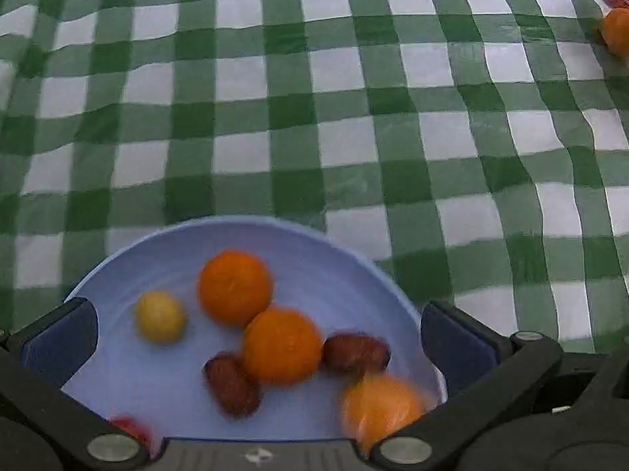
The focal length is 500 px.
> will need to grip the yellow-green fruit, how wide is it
2.6 cm
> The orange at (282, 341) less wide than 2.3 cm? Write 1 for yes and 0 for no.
0
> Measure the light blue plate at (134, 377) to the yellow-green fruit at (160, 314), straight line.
3.8 cm
